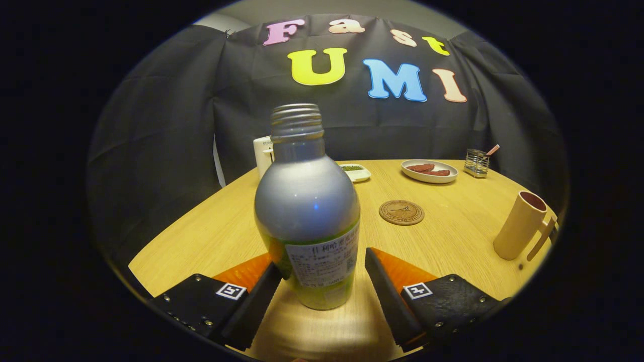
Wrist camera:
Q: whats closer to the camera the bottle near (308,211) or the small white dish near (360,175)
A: the bottle
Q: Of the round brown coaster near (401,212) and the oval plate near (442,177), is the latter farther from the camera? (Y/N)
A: Y
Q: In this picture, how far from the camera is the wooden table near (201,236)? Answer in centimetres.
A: 21.6 centimetres
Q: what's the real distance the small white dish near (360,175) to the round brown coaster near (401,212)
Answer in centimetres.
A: 21.6 centimetres
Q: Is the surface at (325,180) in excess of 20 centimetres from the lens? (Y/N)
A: N
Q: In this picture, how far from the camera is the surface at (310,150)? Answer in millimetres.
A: 82 millimetres
